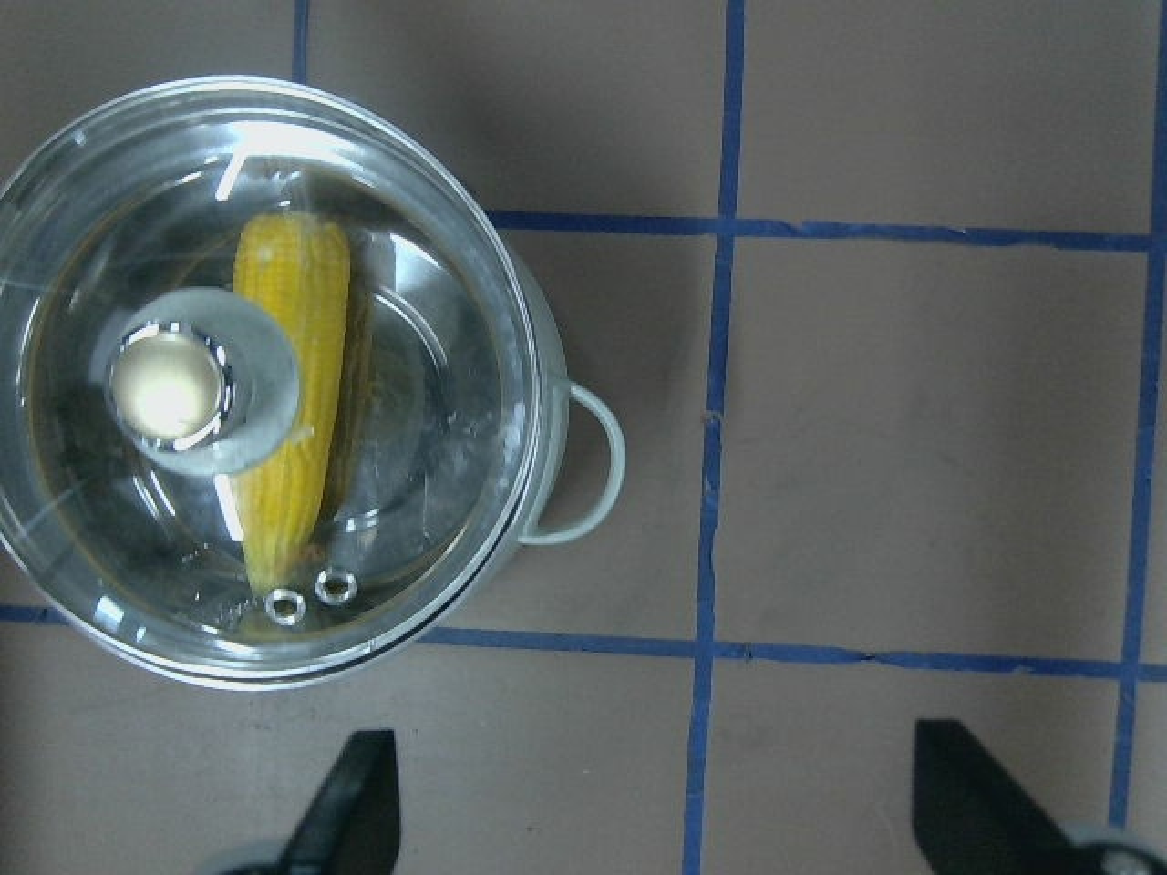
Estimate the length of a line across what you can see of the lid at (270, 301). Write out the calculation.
True span ≈ 25.9 cm
Edges: (270, 81), (270, 682)
Span in the image = 682 − 81 = 601 px
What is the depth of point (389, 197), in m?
0.38
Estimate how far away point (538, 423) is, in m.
0.37
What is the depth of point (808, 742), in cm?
47.8
